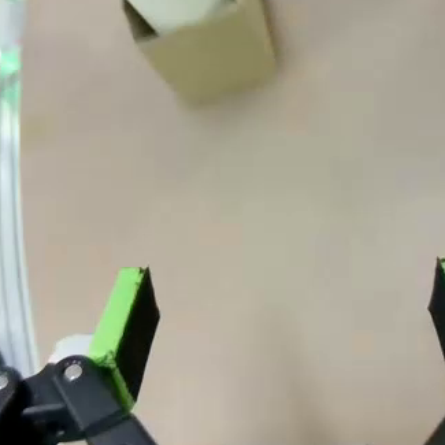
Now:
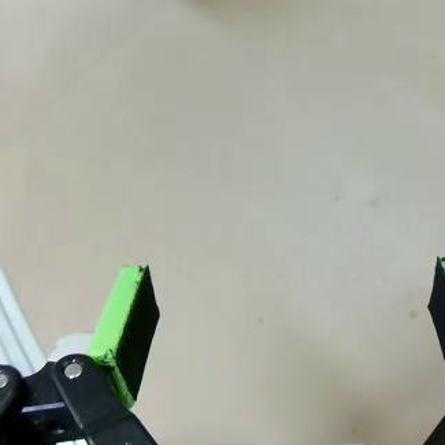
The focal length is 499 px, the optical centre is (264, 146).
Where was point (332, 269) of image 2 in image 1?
[364, 382]
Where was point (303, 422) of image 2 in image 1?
out of view
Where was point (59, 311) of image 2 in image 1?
[64, 315]
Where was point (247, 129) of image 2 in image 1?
[324, 196]
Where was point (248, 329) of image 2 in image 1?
[252, 412]
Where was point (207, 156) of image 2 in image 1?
[272, 212]
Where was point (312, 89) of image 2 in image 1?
[410, 175]
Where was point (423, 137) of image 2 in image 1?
out of view
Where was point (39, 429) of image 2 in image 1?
on the gripper
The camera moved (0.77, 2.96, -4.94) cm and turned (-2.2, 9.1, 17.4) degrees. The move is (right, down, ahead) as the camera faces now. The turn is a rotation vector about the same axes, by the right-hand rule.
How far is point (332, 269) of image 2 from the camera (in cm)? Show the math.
In image 1: (364, 382)
Lens distortion: too large to triangulate
Depth: about 34.1 cm
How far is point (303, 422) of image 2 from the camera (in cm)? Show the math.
In image 1: out of view, so can't triangulate
Depth: about 31.2 cm
